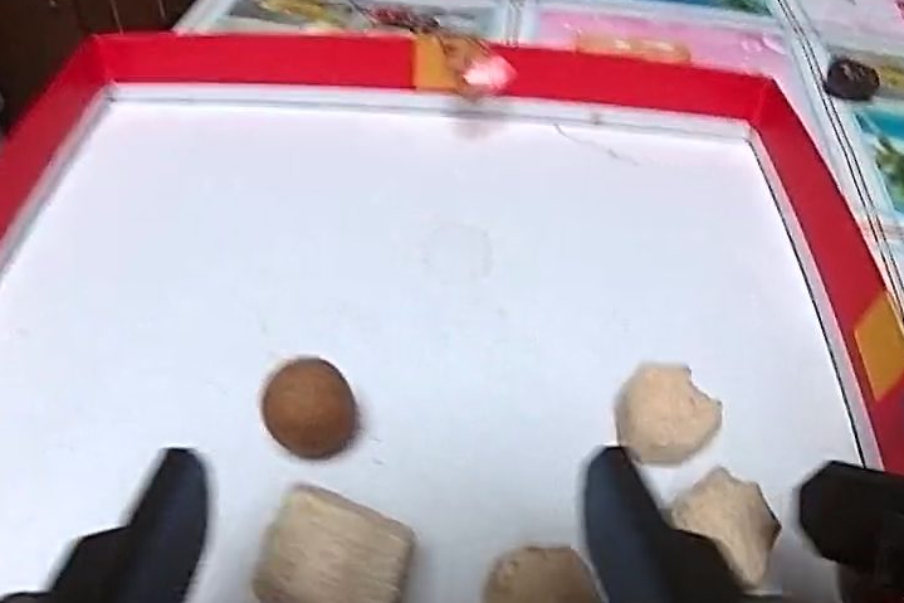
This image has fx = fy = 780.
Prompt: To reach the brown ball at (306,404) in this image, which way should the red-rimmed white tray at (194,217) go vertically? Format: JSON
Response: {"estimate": "down"}

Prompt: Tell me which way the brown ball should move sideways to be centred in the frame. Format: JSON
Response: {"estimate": "right"}

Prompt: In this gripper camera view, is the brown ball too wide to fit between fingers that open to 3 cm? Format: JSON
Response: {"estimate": false}

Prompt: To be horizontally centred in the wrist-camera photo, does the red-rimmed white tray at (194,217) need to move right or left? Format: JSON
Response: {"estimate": "right"}

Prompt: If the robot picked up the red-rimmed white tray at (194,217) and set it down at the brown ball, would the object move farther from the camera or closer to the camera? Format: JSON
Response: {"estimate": "closer"}

